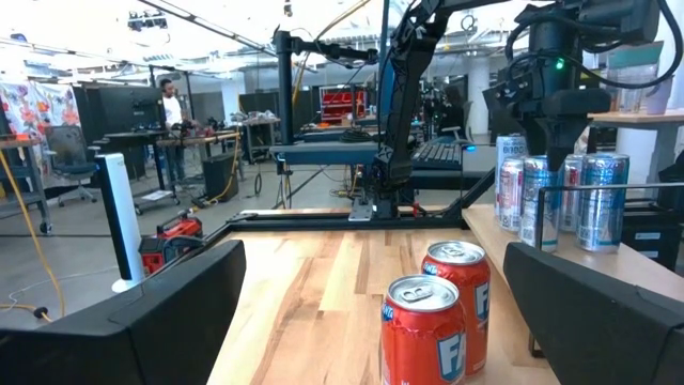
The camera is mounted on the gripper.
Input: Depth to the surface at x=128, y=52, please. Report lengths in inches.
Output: 191.9 in
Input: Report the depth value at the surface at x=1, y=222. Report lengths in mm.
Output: 3982 mm
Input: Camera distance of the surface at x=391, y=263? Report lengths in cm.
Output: 60.2 cm
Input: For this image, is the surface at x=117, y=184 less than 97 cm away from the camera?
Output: no
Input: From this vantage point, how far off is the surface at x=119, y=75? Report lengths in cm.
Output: 500.2 cm
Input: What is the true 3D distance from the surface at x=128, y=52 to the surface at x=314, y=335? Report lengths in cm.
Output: 582.9 cm
